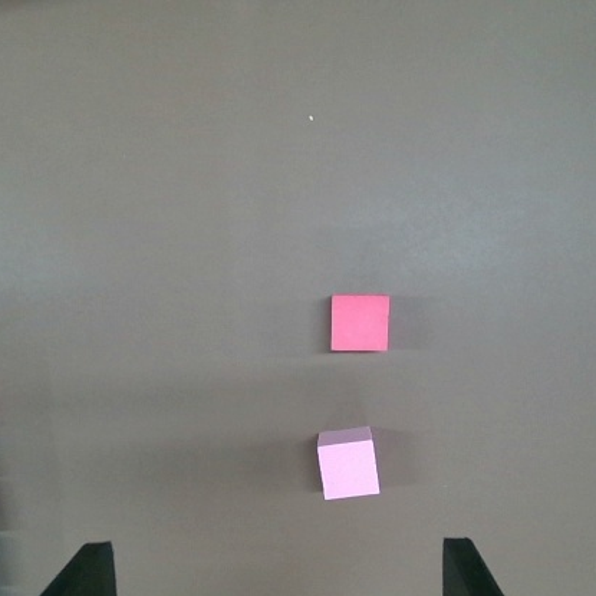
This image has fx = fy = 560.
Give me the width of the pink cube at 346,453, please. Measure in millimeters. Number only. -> 59
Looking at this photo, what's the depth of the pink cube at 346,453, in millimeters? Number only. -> 598
